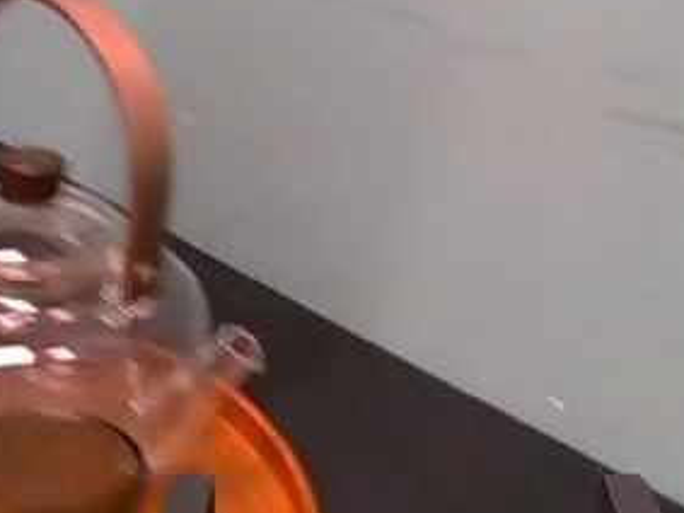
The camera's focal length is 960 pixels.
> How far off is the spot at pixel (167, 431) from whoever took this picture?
Looks like 36.0 cm.
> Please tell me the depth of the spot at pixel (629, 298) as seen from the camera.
44.5 cm from the camera.
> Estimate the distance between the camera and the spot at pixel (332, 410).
It's roughly 47.1 cm from the lens.
